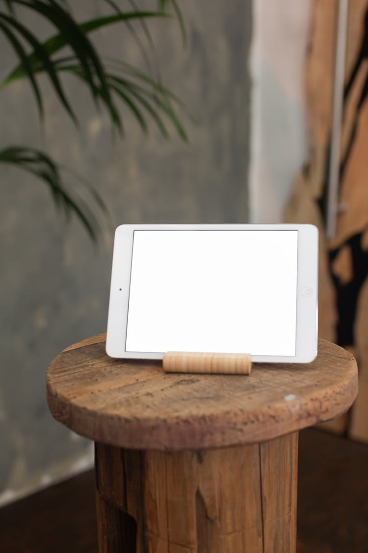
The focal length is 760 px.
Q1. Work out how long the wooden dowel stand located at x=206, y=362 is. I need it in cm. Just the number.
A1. 8.5

